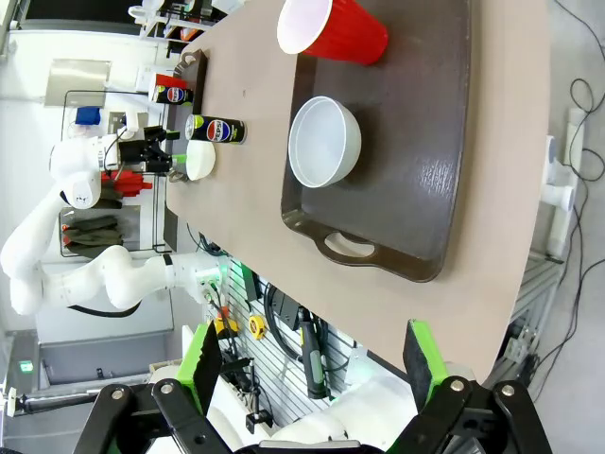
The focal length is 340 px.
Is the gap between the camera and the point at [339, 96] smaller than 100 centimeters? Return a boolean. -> true
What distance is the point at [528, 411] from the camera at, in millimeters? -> around 73 millimeters
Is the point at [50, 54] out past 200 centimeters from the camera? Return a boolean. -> true
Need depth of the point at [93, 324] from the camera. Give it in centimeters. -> around 395.1 centimeters
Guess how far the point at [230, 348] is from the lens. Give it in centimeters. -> around 108.0 centimeters
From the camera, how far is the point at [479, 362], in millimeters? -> around 303 millimeters
